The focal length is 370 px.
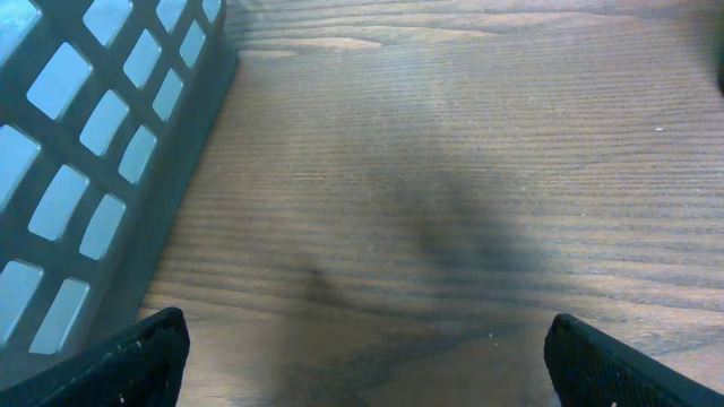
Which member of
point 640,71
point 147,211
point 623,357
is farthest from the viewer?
point 640,71

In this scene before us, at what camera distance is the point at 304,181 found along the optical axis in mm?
207

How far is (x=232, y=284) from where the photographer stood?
0.186 metres

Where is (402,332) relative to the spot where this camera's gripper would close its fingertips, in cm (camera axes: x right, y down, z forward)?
(1.8, 2.3, 6.8)

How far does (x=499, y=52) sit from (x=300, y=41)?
13.7 cm

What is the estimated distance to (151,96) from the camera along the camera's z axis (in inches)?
6.67

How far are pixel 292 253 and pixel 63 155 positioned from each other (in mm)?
101

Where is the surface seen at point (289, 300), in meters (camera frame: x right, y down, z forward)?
(-0.036, 0.046, 0.178)

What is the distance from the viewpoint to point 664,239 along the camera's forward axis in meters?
0.163

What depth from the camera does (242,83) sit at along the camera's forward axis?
0.830 ft

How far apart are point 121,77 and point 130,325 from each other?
0.390ft

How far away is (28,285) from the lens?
125 mm

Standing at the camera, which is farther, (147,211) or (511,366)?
(147,211)

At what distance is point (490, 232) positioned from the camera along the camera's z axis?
17.8cm

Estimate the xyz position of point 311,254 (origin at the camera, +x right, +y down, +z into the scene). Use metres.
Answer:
(-0.026, 0.025, 0.186)

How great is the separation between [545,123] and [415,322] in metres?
0.129

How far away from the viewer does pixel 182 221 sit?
208 mm

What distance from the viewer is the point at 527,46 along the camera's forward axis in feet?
0.747

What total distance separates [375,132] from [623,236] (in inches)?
5.32

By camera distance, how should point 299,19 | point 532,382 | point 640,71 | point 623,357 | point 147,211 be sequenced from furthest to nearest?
point 299,19
point 640,71
point 147,211
point 532,382
point 623,357

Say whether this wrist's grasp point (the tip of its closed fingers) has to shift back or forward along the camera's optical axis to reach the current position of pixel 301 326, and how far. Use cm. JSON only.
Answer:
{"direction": "forward", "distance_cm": 7.6}

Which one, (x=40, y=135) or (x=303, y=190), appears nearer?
(x=40, y=135)

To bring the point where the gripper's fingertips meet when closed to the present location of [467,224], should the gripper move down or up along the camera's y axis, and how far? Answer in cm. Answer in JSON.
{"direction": "up", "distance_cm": 2.4}

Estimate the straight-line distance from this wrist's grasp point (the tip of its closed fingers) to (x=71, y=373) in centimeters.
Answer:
6.0

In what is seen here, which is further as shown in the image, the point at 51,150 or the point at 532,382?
the point at 532,382

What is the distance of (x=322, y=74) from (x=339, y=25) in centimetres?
4.8

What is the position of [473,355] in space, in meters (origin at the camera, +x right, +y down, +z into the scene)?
(0.046, 0.064, 0.154)
